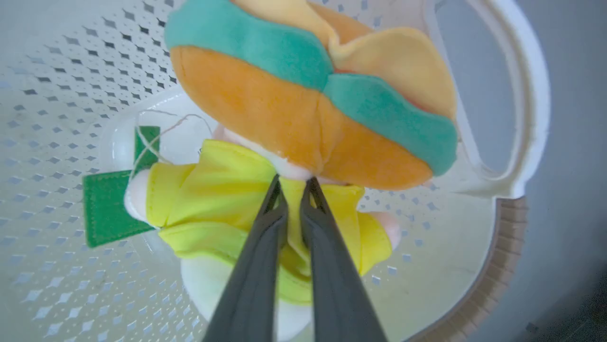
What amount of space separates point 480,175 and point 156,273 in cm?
26.9

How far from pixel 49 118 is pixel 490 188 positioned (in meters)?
0.301

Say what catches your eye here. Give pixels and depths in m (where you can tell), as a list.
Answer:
- white handle (531,95): 0.097 m
- green tag (107,209)

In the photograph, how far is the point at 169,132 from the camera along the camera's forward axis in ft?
0.810

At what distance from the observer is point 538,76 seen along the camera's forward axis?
3.70 inches

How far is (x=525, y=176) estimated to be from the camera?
4.14 inches

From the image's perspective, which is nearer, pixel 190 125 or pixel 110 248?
pixel 110 248

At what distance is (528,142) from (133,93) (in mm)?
298

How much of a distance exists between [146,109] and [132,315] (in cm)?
18.7

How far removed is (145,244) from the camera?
23.1cm

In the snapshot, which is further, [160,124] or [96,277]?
[160,124]

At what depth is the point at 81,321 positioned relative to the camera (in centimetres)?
14.7

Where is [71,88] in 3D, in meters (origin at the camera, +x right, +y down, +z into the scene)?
(-0.178, -0.061, 0.173)

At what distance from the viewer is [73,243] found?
171mm

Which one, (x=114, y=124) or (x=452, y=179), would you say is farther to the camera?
(x=114, y=124)

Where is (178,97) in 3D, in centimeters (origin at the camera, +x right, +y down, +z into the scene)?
(-12.8, -7.3, 24.3)

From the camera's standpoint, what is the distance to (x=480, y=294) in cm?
11.1

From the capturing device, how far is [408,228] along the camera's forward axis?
17.2cm
